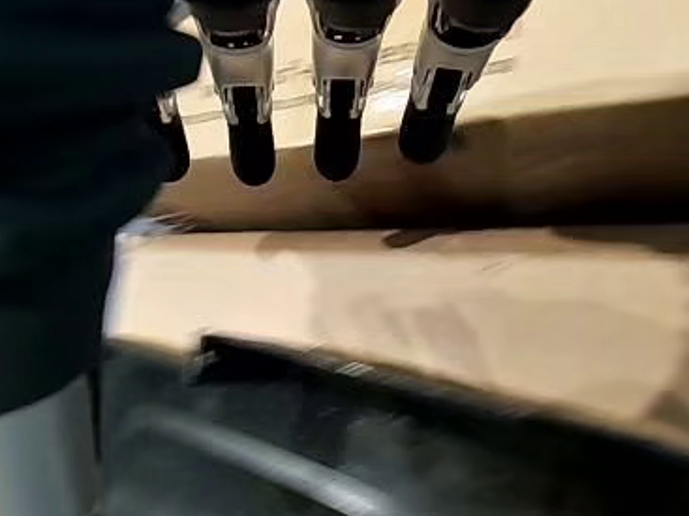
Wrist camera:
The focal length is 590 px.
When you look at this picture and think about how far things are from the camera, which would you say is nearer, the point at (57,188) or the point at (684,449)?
The point at (57,188) is closest.

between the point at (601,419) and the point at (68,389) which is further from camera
The point at (601,419) sits farther back.

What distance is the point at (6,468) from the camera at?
6.4 cm.

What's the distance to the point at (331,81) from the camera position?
Roughly 15.7 cm.

